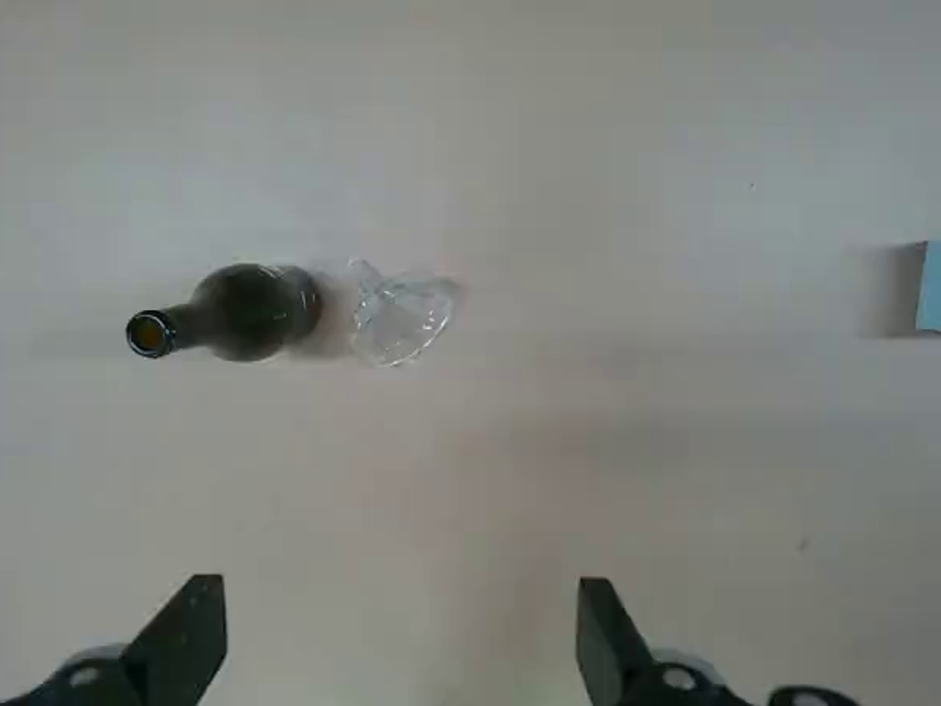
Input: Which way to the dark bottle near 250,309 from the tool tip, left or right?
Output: Left.
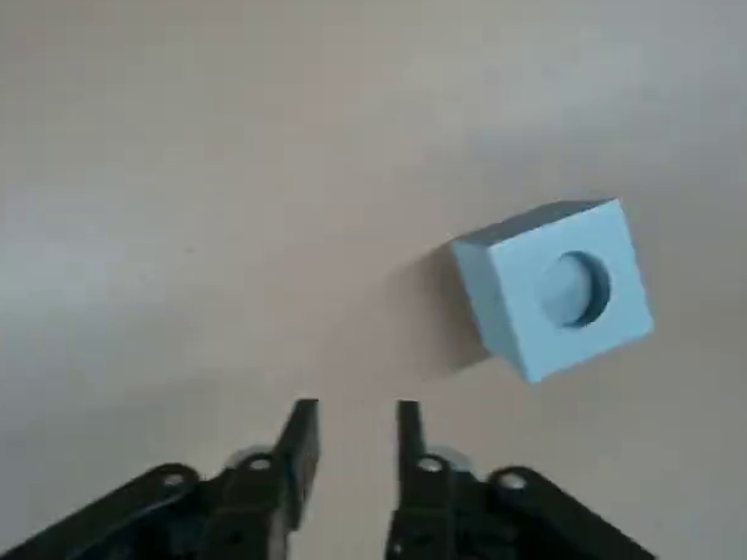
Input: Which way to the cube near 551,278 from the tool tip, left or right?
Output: Right.
